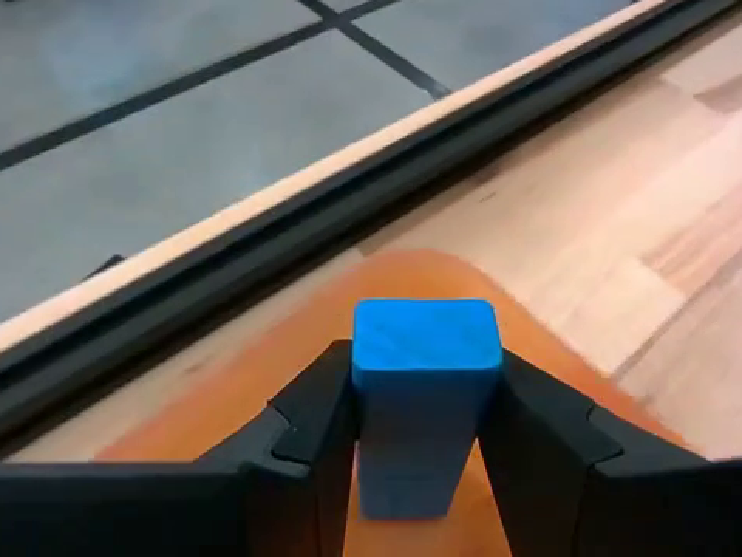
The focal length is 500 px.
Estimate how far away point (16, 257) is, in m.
1.245
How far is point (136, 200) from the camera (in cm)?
136.6
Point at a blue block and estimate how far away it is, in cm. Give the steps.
Position in the image: (427, 341)
Edges: (360, 409), (484, 409)
Apparent size = 484 - 360 = 124 px
Physical size ~ 2.2 cm
Depth = focal length * physical size / apparent size = 500 * 2.2 / 124 = 8.9 cm
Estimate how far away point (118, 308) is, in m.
0.160
